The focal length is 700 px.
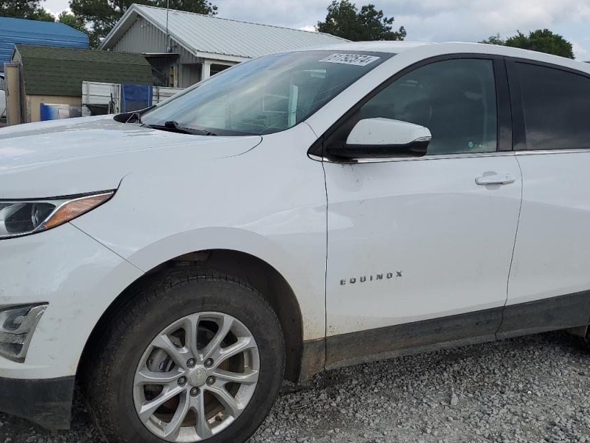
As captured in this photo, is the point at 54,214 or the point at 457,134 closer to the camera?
the point at 54,214

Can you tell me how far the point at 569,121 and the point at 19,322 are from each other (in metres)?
3.05

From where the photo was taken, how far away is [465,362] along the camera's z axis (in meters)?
4.33

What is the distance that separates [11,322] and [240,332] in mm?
887

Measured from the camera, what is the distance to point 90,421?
3257 millimetres

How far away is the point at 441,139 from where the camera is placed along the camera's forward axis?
3450 mm

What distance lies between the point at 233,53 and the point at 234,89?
861 inches

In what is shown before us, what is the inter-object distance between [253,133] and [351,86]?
505 millimetres

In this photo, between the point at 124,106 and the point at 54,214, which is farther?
the point at 124,106

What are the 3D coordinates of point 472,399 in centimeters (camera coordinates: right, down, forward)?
(97, 97, 380)

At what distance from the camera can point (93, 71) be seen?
21.0 meters

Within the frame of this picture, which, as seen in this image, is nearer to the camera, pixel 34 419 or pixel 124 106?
pixel 34 419

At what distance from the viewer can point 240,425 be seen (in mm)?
2949

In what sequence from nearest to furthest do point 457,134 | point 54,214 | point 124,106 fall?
1. point 54,214
2. point 457,134
3. point 124,106

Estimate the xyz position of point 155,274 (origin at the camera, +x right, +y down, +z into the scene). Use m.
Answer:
(-0.55, 0.21, 2.74)

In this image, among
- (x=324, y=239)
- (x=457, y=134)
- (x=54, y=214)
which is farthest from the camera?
(x=457, y=134)

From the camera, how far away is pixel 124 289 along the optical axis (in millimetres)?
2607

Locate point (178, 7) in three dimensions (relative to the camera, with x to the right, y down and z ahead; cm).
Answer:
(-1005, -1837, 6174)

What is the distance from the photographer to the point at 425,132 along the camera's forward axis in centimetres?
303

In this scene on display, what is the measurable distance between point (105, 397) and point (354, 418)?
4.47ft

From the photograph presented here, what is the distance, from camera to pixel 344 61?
356 centimetres

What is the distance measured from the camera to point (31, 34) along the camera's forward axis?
33677 mm

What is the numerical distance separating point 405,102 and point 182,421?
1.78 m
